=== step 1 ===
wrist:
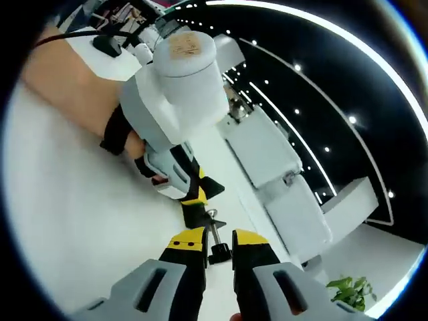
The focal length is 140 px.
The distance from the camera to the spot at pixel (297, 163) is 24 inches.
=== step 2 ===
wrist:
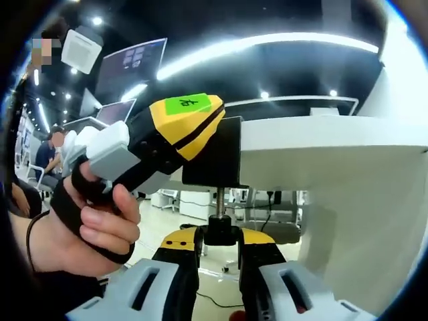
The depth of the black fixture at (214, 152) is 4 inches.
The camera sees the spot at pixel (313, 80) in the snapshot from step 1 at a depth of 89 inches.
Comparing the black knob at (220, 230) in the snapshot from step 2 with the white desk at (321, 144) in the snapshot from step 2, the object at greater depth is the black knob.
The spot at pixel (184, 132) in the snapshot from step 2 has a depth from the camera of 3 inches.
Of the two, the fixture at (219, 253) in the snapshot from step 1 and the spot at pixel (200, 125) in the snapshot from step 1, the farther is the fixture at (219, 253) in the snapshot from step 1.
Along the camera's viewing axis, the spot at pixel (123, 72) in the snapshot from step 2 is 26 inches out.
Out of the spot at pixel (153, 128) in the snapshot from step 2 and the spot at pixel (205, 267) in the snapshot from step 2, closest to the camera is the spot at pixel (153, 128) in the snapshot from step 2.
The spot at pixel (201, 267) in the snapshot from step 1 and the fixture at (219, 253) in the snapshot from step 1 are 3 inches apart.
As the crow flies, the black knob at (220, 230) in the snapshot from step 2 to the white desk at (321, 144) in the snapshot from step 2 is 4 inches.
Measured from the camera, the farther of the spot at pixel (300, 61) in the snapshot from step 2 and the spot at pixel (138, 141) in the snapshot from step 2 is the spot at pixel (300, 61) in the snapshot from step 2.
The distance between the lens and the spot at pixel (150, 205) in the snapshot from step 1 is 6 inches.
